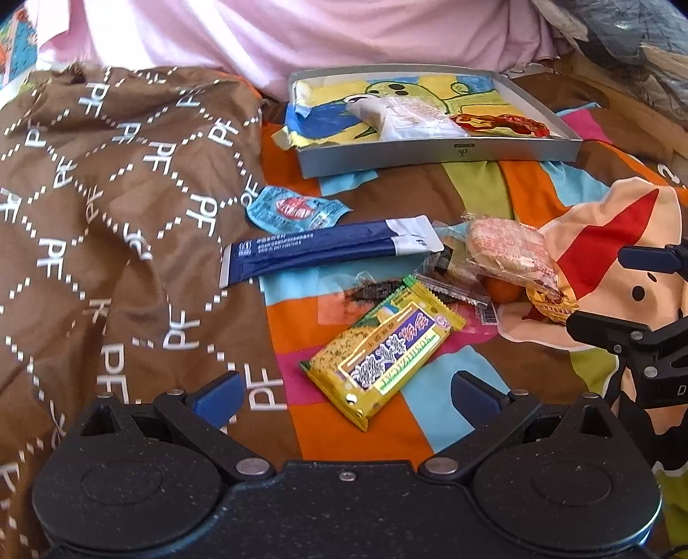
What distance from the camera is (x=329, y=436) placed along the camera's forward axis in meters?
0.168

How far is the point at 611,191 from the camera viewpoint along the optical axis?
0.276m

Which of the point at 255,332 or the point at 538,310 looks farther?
the point at 538,310

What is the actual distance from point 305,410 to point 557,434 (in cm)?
14.2

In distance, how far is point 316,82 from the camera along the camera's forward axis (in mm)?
421

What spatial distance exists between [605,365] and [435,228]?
0.612 feet

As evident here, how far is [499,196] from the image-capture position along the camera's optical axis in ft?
0.982

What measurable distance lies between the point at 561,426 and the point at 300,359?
0.552 feet

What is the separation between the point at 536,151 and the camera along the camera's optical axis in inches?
11.82

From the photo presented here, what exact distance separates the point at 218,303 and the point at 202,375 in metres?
0.062

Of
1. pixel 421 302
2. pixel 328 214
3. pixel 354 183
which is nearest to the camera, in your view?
pixel 421 302

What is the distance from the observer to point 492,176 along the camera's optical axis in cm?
30.7

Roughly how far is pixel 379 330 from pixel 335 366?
0.039m

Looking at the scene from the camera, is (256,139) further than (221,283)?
Yes

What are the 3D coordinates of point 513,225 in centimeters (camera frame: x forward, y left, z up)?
(24.7, -14.3, 6.2)

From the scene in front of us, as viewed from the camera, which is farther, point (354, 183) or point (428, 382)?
point (354, 183)

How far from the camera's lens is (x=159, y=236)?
20.4cm

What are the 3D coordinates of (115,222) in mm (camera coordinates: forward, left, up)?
(183, 167, 54)

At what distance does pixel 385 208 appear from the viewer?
293 millimetres

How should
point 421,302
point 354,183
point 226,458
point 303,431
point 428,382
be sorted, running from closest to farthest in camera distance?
1. point 226,458
2. point 303,431
3. point 428,382
4. point 421,302
5. point 354,183

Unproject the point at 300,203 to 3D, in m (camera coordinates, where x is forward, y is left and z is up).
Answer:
(0.291, 0.044, 0.088)

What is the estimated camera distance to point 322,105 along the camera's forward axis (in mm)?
395

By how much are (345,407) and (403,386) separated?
0.140 feet
